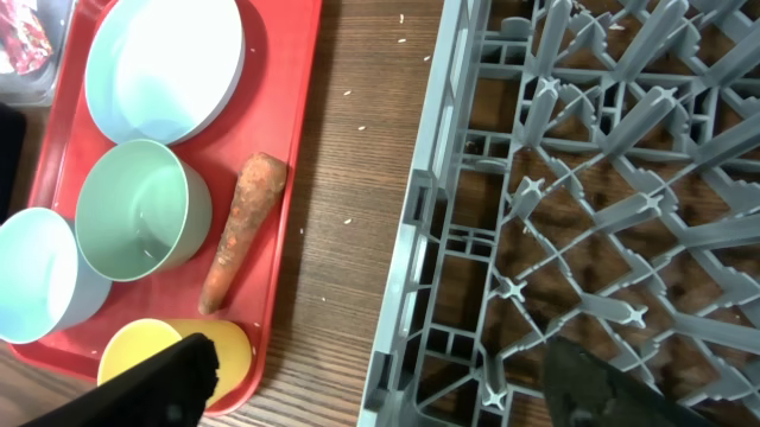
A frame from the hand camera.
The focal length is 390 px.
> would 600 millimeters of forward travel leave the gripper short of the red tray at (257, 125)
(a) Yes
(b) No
(b) No
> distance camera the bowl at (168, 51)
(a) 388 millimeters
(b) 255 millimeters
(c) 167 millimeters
(a) 388 millimeters
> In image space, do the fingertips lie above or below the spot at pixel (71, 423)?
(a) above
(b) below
(a) above
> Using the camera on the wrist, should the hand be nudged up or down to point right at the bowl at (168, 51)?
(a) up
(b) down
(a) up
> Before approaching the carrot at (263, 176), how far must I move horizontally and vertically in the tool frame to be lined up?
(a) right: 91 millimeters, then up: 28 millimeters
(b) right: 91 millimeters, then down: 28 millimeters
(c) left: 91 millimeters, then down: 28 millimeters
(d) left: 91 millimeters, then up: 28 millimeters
(c) left: 91 millimeters, then down: 28 millimeters
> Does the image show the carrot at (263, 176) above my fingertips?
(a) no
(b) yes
(b) yes
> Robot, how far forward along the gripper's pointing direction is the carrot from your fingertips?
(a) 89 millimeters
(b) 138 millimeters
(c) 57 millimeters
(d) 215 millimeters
(d) 215 millimeters
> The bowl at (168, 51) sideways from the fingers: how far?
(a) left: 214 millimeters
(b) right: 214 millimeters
(a) left: 214 millimeters
